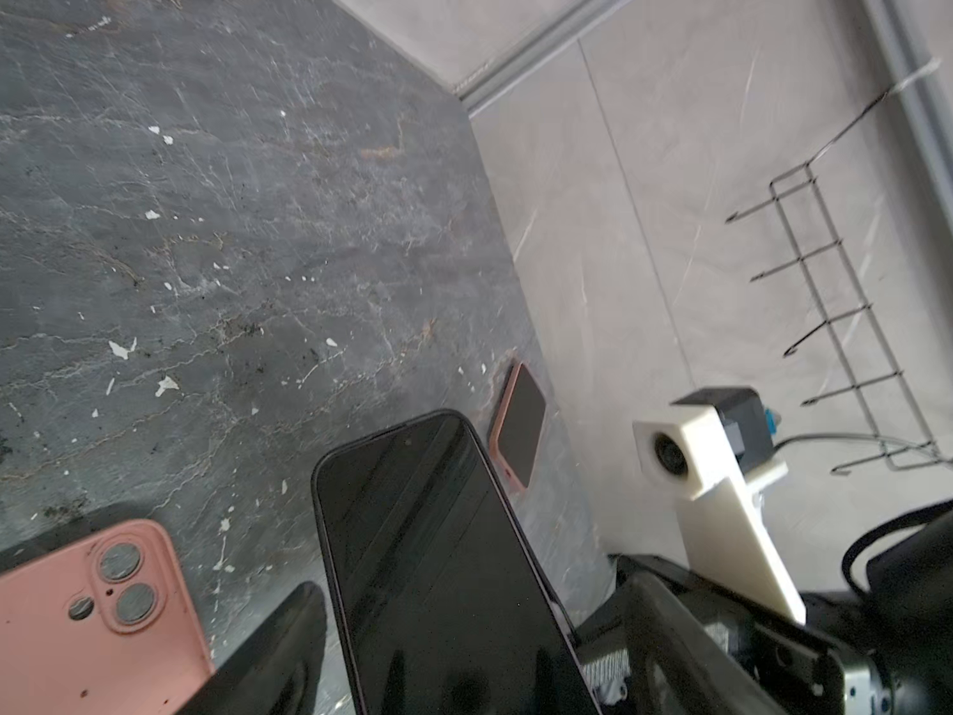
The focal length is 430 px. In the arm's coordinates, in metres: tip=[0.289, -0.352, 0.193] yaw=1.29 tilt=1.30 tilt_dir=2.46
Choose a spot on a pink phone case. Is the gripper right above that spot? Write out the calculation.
Pink phone case: at (29, 685)
Spot straight below the gripper: (135, 651)
Error right in the image ~ -0.029 m
Error up in the image ~ -0.011 m
Image right, in the arm's axes = (cos(yaw), sin(yaw)) = (cos(1.29), sin(1.29)) = (0.277, 0.961)
Image up, in the arm's axes = (-sin(yaw), cos(yaw)) = (-0.961, 0.277)
Move = error right * image right + error up * image up = -0.029 * (0.277, 0.961) + (-0.011) * (-0.961, 0.277) = (0.003, -0.031) m
Goal = tip + move = (0.289, -0.352) + (0.003, -0.031) = (0.292, -0.383) m
Distance to move = sqrt(0.003**2 + (-0.031)**2) = 0.031 m
Lined up (within 0.02 m)? 0.031 >= 0.02, so no
